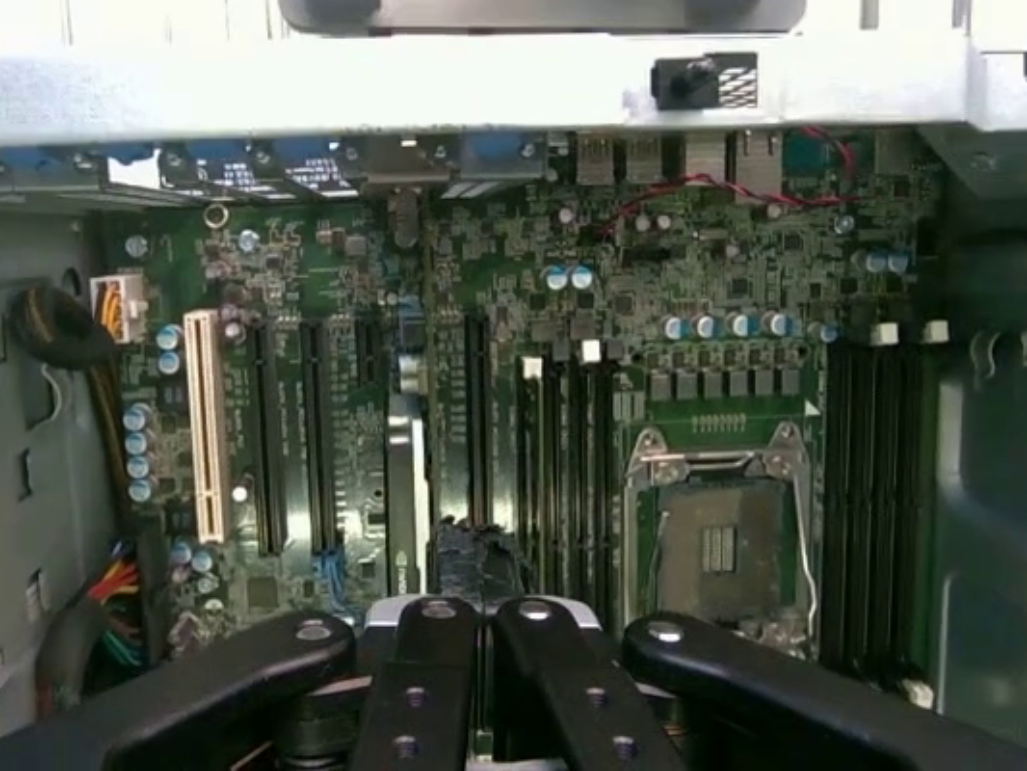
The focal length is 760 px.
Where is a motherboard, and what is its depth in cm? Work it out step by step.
Location: (559, 374)
Edge pixels: (123, 398), (826, 393)
Size in pixels = √((826 − 123)² + (398 − 393)²) = 703 px
Actual size ≈ 27.3 cm
Depth = focal length × actual size / size in pixels = 760 × 27.3 / 703 = 29.5 cm
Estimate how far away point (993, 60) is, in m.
0.154
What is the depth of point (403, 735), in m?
0.075
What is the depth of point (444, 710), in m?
0.080
